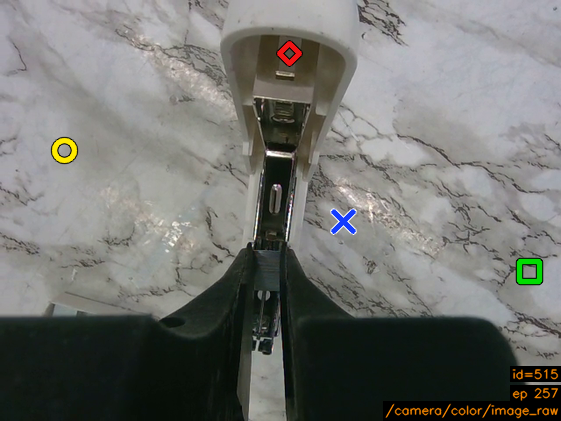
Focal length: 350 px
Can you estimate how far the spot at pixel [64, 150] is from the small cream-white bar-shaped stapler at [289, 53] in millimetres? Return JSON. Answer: {"result_mm": 158}
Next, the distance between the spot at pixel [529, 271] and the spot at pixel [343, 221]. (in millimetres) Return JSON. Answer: {"result_mm": 107}
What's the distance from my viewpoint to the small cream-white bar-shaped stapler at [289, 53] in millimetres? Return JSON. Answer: {"result_mm": 73}
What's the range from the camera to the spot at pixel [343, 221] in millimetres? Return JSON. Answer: {"result_mm": 185}
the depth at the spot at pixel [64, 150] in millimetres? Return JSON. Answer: {"result_mm": 180}
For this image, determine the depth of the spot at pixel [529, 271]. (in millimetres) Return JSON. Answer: {"result_mm": 189}
